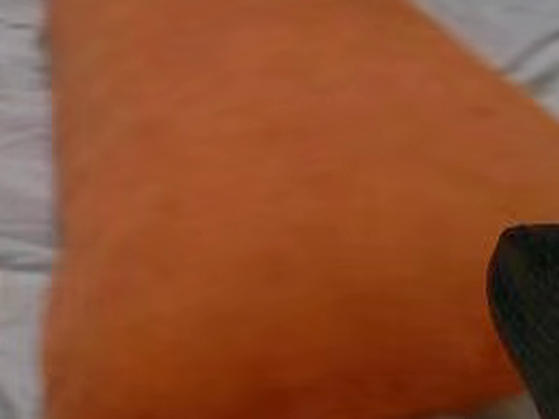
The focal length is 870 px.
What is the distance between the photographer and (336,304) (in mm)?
294

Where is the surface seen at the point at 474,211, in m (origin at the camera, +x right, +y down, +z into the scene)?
(0.066, 0.001, 0.308)

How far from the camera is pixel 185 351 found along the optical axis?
29.1 centimetres

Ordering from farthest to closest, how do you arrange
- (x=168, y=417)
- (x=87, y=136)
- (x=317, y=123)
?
(x=87, y=136)
(x=317, y=123)
(x=168, y=417)

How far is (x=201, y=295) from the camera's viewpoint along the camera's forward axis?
298 millimetres

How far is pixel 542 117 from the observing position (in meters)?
0.36

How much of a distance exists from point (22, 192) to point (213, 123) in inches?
9.04

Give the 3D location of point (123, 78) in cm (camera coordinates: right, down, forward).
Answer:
(-7.7, -6.4, 42.3)

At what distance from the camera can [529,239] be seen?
10.2 cm

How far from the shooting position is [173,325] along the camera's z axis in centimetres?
29.5

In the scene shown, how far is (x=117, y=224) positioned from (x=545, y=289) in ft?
0.83

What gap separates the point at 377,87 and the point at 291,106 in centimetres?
3.7

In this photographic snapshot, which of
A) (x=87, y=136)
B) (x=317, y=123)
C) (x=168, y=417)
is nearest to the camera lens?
(x=168, y=417)

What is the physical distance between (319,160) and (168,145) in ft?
0.22

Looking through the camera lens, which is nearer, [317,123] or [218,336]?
[218,336]

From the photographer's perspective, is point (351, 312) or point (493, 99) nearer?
point (351, 312)

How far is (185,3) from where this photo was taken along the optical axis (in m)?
0.47

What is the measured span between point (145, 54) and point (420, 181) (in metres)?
0.18

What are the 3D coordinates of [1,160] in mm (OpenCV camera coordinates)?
(-186, -33, 569)

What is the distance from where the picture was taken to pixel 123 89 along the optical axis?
0.41 meters

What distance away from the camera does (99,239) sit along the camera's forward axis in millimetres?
333

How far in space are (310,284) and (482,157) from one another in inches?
3.26

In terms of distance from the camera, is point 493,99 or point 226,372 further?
point 493,99
